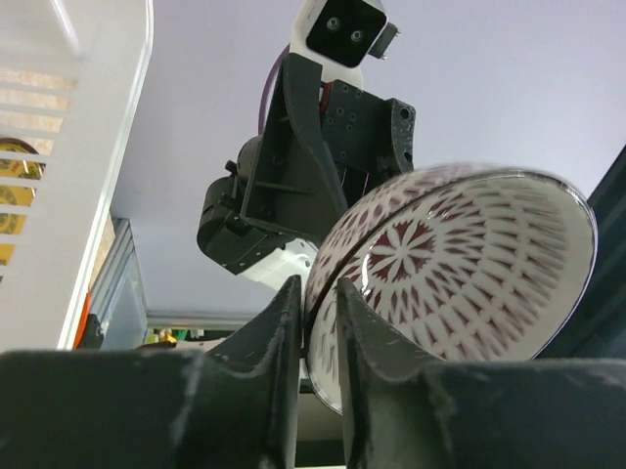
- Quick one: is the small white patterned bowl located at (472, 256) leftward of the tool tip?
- No
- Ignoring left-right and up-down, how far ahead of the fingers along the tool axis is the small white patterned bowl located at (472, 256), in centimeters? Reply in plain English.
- In the gripper's forward direction, the gap from the tips to the small white patterned bowl located at (472, 256) measures 2.4 cm.
